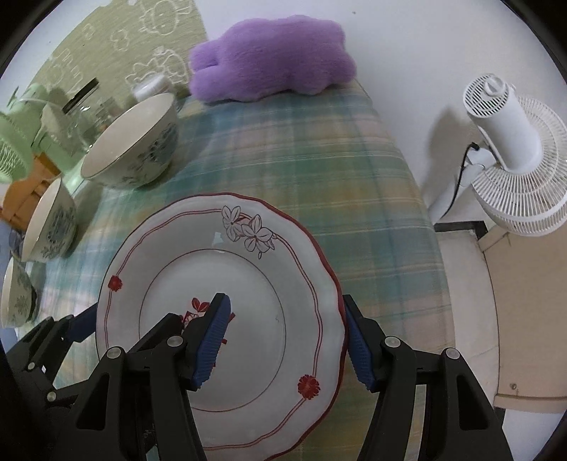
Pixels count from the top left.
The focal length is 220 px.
### Depth of the surface at (x=172, y=142) from the viewer? Tell me briefly.
About 6.9 inches.

### How far is the surface at (x=462, y=174) from me, looking through this camera? Tell me briefly.
10.8 inches.

### Depth reading at the surface at (x=184, y=157)? Tell me briefly.
Roughly 8.4 inches.

### Relative to the camera, is the surface at (x=175, y=275) farther off than the surface at (x=325, y=110)? Answer yes or no.
no

